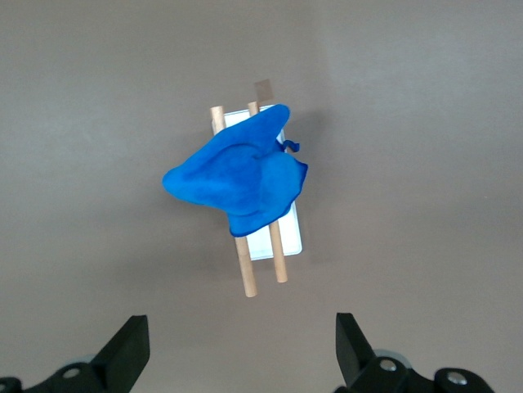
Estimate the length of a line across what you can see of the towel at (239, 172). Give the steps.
Physical size ≈ 12.6 cm
Edge pixels: (218, 133), (268, 224)
Apparent size = √((268 - 218)² + (224 - 133)²) = 104 px
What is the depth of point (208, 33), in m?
0.47
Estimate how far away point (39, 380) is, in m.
0.61
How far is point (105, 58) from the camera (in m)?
0.49
